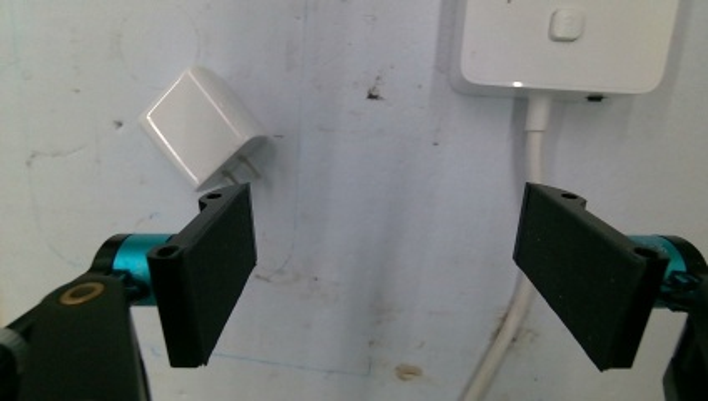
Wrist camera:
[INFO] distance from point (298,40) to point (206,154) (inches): 3.1
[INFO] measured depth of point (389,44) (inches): 7.6
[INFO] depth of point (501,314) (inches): 8.2
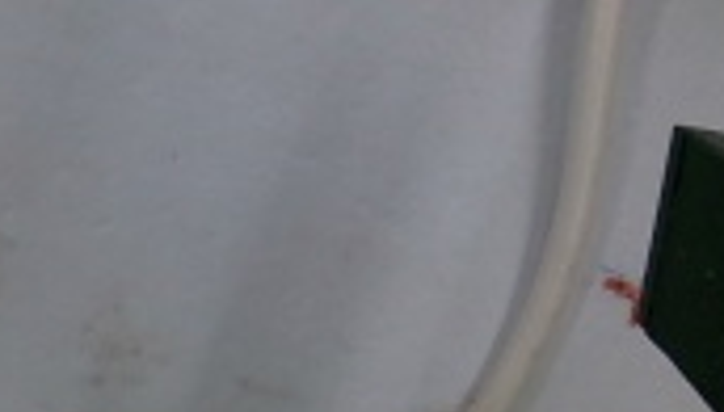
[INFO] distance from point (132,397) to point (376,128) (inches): 3.0
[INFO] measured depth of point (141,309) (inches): 7.4
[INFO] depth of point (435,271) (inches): 7.7
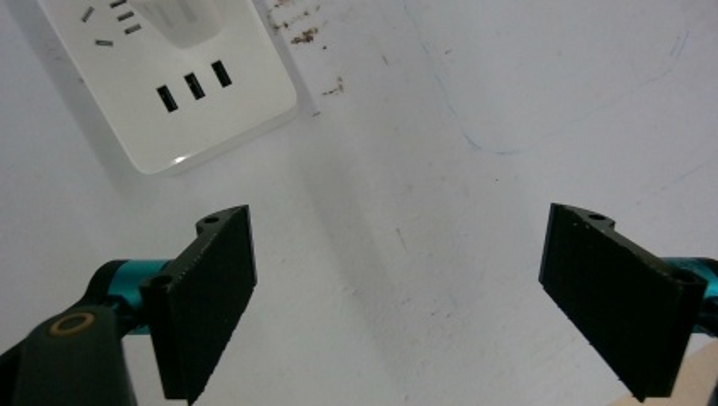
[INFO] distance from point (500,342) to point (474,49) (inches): 7.3
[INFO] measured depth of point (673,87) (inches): 9.6
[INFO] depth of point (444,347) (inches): 9.1
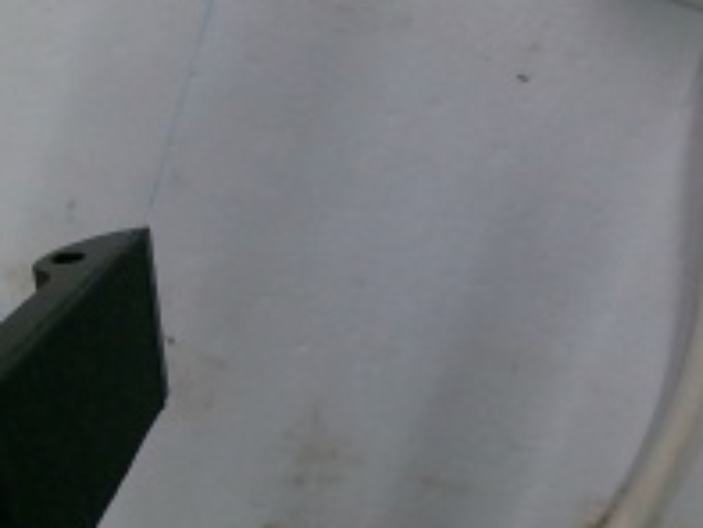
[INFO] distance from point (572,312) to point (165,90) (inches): 4.4
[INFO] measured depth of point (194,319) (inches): 7.5
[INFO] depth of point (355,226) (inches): 7.3
